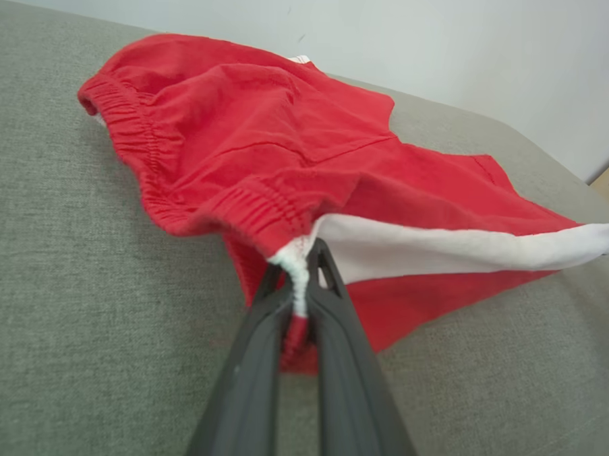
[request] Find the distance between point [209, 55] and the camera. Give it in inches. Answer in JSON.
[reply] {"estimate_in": 8.7}
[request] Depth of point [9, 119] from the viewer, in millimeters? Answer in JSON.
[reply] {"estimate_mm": 157}
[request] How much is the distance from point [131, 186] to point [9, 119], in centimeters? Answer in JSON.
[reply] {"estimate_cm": 7.4}
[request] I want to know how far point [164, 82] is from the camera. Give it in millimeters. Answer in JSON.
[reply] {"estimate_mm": 177}
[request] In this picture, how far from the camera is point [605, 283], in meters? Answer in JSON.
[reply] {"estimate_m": 0.304}
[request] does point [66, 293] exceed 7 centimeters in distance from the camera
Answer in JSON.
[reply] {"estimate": true}
